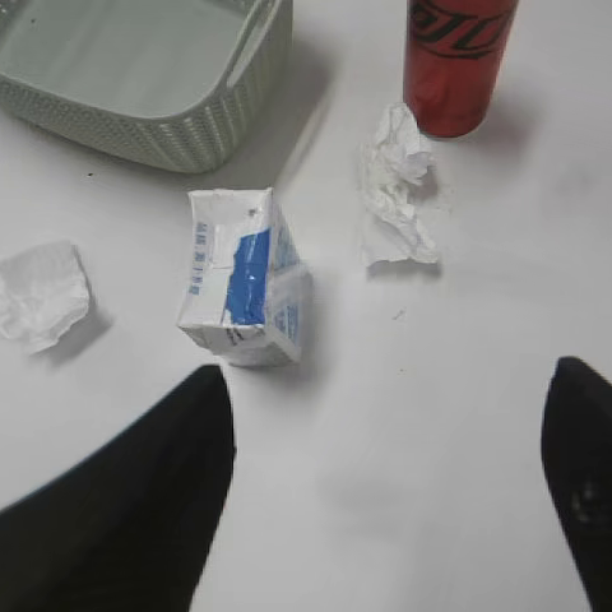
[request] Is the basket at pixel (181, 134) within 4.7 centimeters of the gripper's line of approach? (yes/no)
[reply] No
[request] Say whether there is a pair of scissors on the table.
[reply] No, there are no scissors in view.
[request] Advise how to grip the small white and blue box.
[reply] Grip its sides gently to avoid crushing.
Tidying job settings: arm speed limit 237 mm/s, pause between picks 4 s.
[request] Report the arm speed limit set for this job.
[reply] 237 mm/s
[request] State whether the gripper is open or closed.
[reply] Open
